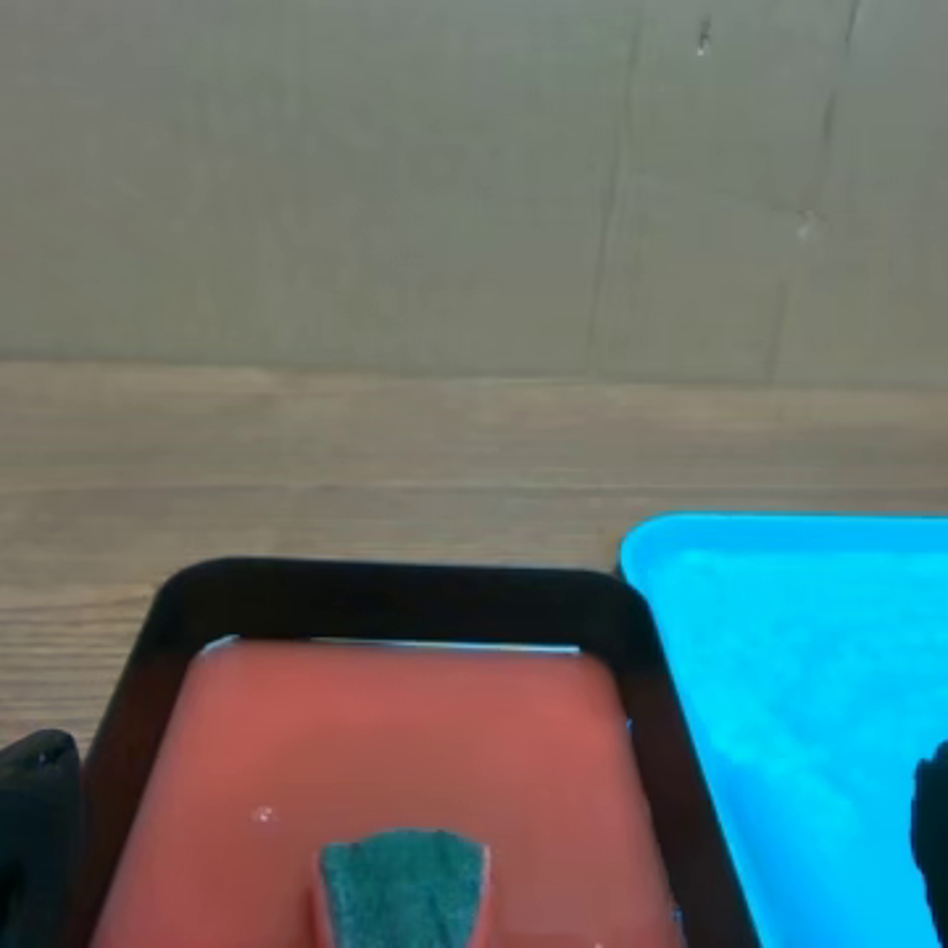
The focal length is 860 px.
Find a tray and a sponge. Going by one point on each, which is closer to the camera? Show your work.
Tray: pixel (878, 635), depth ~ 38.7 cm
Sponge: pixel (404, 880), depth ~ 23.3 cm
Depths: 23.3 < 38.7
Closer to the camera: sponge
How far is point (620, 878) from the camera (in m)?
0.27
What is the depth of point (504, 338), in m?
0.60
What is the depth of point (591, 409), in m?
0.58
